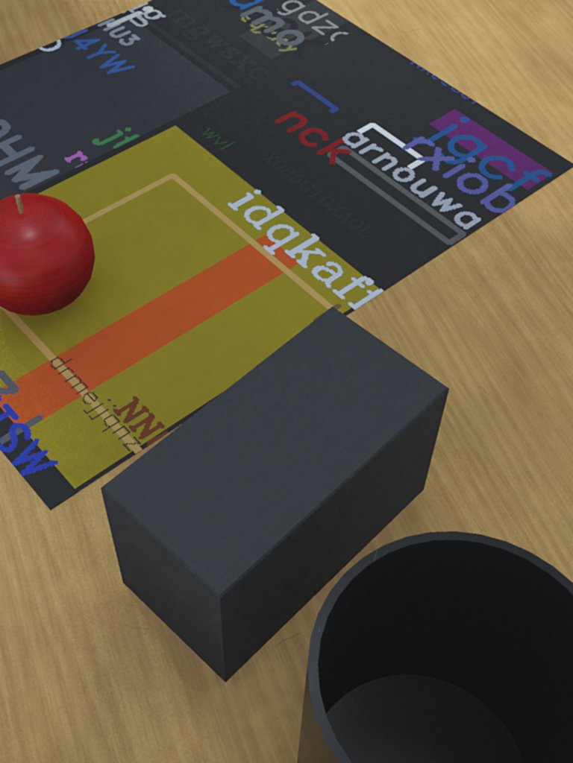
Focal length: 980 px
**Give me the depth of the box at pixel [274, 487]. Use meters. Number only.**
0.361

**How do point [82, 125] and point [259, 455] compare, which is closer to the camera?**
point [259, 455]

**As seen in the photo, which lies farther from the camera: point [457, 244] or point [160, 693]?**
point [457, 244]

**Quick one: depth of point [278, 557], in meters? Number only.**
0.355

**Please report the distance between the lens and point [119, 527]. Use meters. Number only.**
0.374

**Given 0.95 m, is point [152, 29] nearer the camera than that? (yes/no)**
Yes

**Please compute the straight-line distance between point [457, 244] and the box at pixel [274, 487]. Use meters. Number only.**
0.247

